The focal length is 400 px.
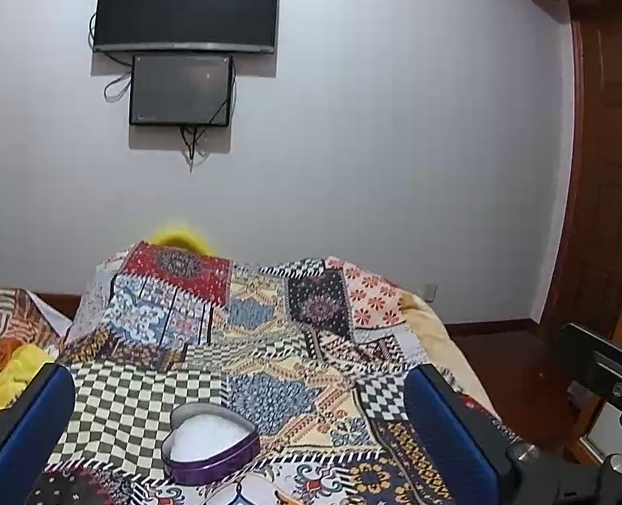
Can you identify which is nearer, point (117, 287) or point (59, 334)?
point (117, 287)

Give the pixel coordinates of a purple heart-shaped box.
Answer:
[211,442]

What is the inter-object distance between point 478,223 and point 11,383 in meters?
2.004

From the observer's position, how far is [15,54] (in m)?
1.172

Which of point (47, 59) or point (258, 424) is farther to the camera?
point (47, 59)

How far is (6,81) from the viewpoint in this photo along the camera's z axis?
1193 mm

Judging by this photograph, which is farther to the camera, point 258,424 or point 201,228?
point 201,228

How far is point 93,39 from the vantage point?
120.9 cm

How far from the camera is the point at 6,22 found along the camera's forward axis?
111.1 cm

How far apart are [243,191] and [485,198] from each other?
3.996 feet

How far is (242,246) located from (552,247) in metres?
1.801

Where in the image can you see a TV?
(187, 4)

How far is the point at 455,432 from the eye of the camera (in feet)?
0.289

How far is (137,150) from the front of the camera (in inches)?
56.69

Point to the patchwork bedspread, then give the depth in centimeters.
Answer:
(237, 331), 76.8 centimeters

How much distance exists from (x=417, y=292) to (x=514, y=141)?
3.141 feet

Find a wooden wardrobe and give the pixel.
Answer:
(615, 163)

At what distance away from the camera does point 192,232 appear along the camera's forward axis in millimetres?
1590

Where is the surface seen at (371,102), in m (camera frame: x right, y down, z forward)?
(0.281, -0.642, 1.614)

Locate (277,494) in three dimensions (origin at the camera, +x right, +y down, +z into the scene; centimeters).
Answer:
(-2.1, 21.3, 30.1)

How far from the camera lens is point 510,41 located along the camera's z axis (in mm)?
1693
